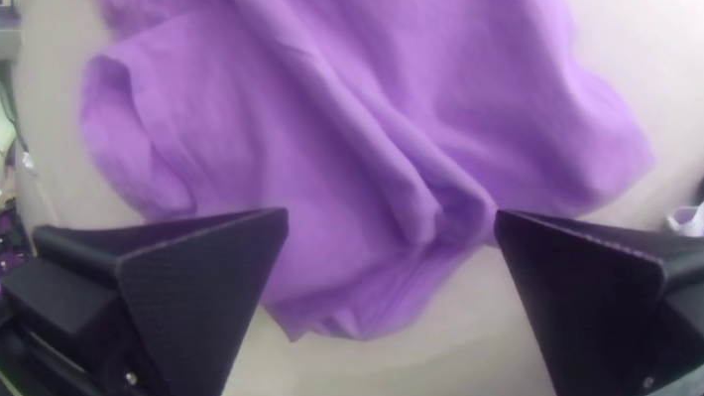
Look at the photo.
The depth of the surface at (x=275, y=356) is 247 millimeters.
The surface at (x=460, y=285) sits 176 millimeters from the camera.
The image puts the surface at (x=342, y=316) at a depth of 176 millimeters.
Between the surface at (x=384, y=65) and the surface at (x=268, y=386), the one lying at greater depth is the surface at (x=268, y=386).
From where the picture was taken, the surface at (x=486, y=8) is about 96 millimeters away.
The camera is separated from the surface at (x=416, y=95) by 115 millimeters.
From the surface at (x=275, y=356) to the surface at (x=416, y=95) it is 227 millimeters.
